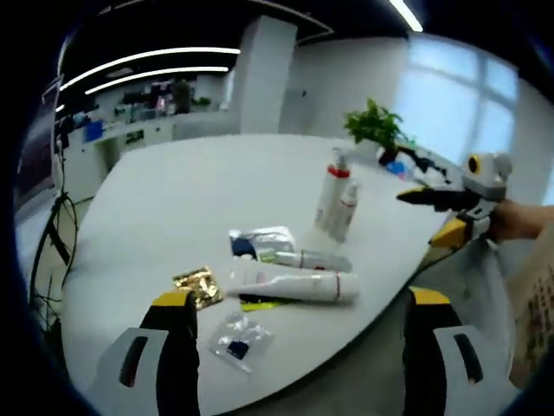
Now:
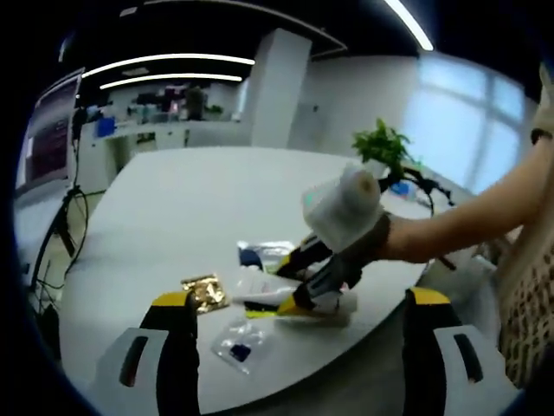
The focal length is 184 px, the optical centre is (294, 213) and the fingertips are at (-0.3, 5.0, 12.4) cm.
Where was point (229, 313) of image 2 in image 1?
[225, 307]
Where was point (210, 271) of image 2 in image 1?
[202, 265]
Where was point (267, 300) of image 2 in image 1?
[263, 291]
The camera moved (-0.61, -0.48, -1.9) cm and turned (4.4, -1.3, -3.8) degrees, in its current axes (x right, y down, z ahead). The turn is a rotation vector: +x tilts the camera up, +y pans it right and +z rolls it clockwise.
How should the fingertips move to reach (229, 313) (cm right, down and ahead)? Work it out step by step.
Match in image 1: (225, 307)
Lens distortion: too large to triangulate
Depth ~ 21.9 cm
Right of the camera ~ -9.1 cm
Down from the camera ~ 14.0 cm
Offset = (right, down, depth) - fingertips = (-9.1, 14.0, 21.9) - (-0.3, 5.0, 12.4) = (-8.8, 9.0, 9.5) cm
Would the fingertips close on that exact spot? no
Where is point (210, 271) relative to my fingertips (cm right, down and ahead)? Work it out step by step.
Match in image 1: (202, 265)
Lens distortion: too large to triangulate
Depth ~ 27.2 cm
Right of the camera ~ -14.0 cm
Down from the camera ~ 9.7 cm
Offset = (right, down, depth) - fingertips = (-14.0, 9.7, 27.2) - (-0.3, 5.0, 12.4) = (-13.7, 4.7, 14.8) cm
Would the fingertips close on that exact spot? no
